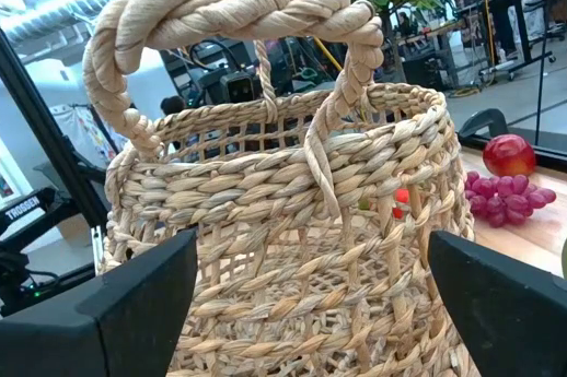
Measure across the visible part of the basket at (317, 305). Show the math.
Physical size ~ 18.7 cm
Opposite edges: (106, 180), (463, 180)
Size in the image = 463 - 106 = 357 px
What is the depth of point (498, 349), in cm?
7.8
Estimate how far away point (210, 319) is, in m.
0.152
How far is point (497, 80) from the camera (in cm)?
439.6
